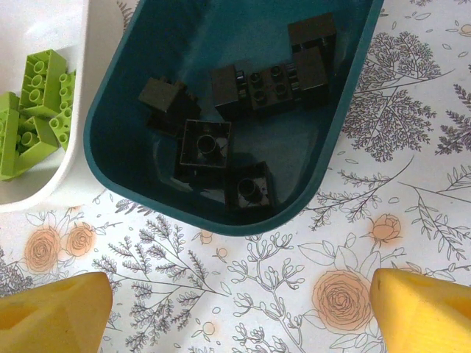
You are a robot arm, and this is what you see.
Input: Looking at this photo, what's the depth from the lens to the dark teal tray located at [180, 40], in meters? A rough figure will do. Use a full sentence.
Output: In camera coordinates, the dark teal tray located at [180, 40] has a depth of 0.25 meters.
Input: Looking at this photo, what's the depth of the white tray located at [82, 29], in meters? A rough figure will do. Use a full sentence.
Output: In camera coordinates, the white tray located at [82, 29] has a depth of 0.22 meters.
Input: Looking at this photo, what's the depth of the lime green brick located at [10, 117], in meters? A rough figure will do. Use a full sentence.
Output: In camera coordinates, the lime green brick located at [10, 117] has a depth of 0.26 meters.
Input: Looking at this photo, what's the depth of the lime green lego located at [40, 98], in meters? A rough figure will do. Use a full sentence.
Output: In camera coordinates, the lime green lego located at [40, 98] has a depth of 0.27 meters.
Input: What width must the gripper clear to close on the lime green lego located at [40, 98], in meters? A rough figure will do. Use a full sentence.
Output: In reality, the lime green lego located at [40, 98] is 0.04 meters wide.
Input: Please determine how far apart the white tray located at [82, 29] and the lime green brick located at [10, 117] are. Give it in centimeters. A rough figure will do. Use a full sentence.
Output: Going straight from the white tray located at [82, 29] to the lime green brick located at [10, 117] covers 11 centimeters.
